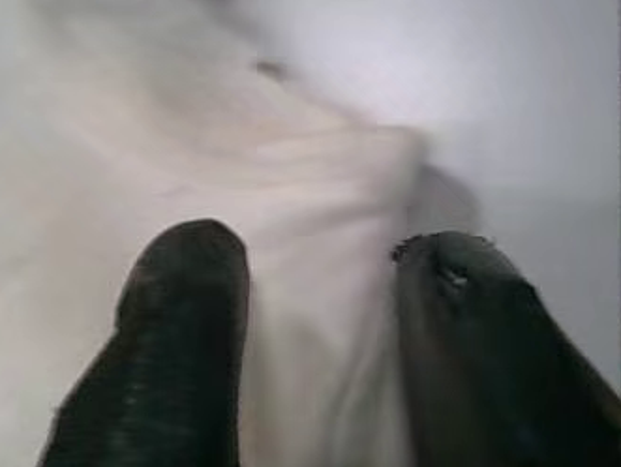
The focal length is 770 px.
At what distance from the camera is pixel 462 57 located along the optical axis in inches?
5.23

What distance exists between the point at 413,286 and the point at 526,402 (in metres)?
0.030

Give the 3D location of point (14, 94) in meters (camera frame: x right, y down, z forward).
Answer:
(-0.055, -0.026, 0.139)

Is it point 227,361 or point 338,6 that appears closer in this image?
point 227,361

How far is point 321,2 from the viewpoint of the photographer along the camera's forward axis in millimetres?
151

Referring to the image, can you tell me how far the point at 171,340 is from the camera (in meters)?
0.069

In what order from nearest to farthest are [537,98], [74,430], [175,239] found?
[74,430] → [175,239] → [537,98]

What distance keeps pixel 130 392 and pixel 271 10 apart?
0.109m

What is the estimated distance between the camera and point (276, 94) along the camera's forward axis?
0.147m

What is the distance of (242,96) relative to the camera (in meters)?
0.147

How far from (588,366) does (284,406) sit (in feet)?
0.133

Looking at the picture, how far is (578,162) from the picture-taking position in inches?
4.66

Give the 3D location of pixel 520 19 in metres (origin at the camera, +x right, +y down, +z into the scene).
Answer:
(0.036, -0.037, 0.133)

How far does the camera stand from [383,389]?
102mm

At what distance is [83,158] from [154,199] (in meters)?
0.016

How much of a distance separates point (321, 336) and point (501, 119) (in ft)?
0.157

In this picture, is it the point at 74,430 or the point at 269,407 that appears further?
the point at 269,407

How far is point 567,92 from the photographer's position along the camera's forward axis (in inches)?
4.88

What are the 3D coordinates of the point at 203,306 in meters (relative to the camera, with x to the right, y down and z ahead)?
(-0.011, 0.007, 0.076)

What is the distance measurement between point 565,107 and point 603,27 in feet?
0.054

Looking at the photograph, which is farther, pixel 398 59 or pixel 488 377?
pixel 398 59

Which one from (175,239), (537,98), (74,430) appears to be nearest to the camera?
(74,430)

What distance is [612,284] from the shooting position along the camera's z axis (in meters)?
0.108
